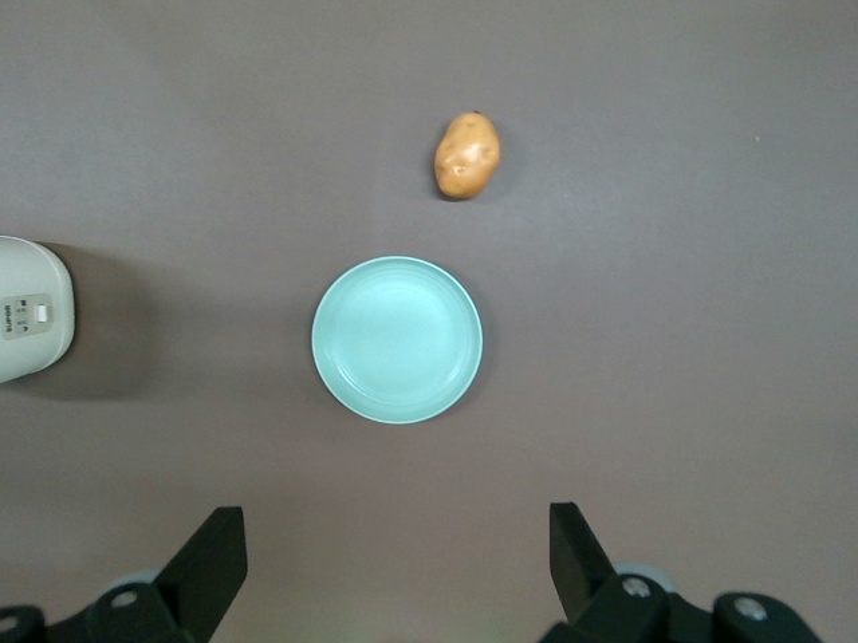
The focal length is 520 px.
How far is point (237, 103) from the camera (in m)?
0.59
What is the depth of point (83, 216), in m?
0.61
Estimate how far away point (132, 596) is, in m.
0.10
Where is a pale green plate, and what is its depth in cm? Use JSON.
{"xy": [397, 334], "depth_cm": 61.6}
